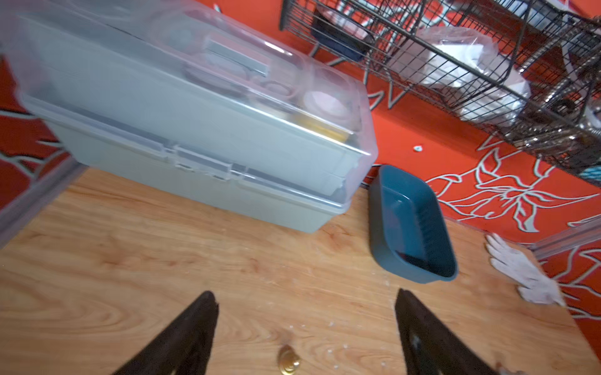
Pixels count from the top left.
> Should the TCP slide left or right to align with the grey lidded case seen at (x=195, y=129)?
left
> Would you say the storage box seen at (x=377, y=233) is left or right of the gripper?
right
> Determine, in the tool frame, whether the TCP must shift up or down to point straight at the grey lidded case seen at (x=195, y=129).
up
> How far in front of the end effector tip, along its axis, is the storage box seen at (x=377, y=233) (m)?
0.261
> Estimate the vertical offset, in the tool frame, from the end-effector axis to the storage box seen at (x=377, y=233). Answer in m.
down: 0.181
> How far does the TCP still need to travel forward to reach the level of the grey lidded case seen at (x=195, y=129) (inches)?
6.9
